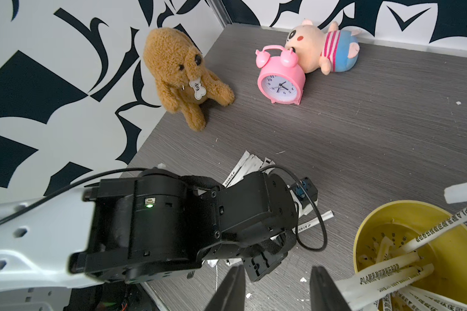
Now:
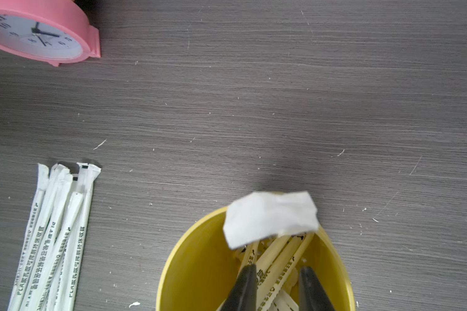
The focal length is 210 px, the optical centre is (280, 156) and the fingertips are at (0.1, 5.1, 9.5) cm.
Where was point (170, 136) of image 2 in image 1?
[326, 162]
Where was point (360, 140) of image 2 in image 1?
out of view
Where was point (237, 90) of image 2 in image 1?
[384, 149]
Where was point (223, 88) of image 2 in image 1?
[374, 144]
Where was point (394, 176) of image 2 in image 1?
out of view
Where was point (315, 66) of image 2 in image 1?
[455, 152]
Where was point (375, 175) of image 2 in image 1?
out of view
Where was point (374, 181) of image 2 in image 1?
out of view
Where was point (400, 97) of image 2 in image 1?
out of view
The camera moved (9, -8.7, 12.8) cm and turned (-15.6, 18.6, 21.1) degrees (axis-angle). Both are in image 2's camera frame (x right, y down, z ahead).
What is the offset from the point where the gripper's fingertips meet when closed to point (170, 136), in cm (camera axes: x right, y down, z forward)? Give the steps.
In image 1: (326, 162)
Lens distortion: small
Corrected for the turn = (326, 162) rotated by (15.6, -18.6, -21.1) degrees = (247, 100)
Shift in x = 247 − 170 = 77 px
Pixels from centre = 247 − 280 = -33 px
Depth = (focal length × move right − pixels from centre × move ahead) / shift = (210 × 9 − (-33) × 12.8) / 77 = (1890 − (-422.4)) / 77 = 2312.4 / 77 = 30.0 cm
Right of the camera ≈ -15.7 cm
Down from the camera ≈ -2.6 cm
Offset = (right, down, depth) − fingertips = (-15.7, -2.6, 30.0) − (0.1, 5.1, 9.5) = (-15.8, -7.7, 20.5) cm
Between the fingers? no
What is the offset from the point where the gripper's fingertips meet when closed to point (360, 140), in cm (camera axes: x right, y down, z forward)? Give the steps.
In image 1: out of view, so can't triangulate
Depth ≈ 27.2 cm
Right of the camera = (x − centre x) × depth / focal length = (360 − 280) × 27.2 / 210 = 10.4 cm
Down from the camera = (y − centre y) × depth / focal length = (140 − 156) × 27.2 / 210 = -2.1 cm
Offset = (right, down, depth) − fingertips = (10.4, -2.1, 27.2) − (0.1, 5.1, 9.5) = (10.3, -7.2, 17.7) cm
Between the fingers? no
